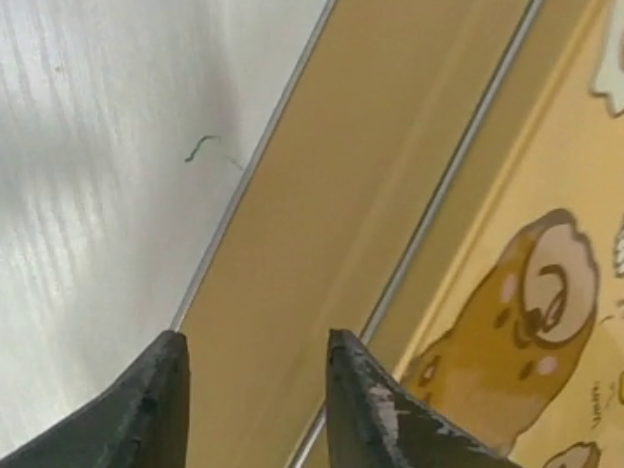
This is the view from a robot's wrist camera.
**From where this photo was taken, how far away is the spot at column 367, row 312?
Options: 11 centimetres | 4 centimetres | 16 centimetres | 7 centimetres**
16 centimetres

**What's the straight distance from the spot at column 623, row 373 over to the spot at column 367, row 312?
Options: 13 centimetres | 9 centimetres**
13 centimetres

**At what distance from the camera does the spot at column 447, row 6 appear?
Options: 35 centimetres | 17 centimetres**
17 centimetres

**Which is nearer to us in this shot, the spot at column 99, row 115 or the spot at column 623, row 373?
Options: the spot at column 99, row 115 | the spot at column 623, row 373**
the spot at column 99, row 115

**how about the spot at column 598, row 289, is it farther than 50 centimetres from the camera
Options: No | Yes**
No

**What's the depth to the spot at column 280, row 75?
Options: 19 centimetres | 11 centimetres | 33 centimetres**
19 centimetres

